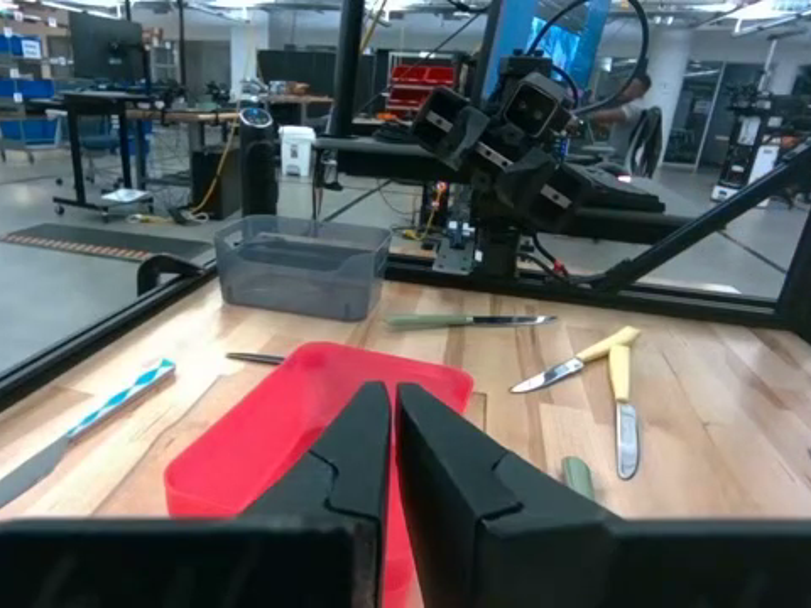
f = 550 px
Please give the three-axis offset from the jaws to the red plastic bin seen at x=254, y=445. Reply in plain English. 2.7 inches left, 5.8 inches down and 8.0 inches forward, gripper frame.
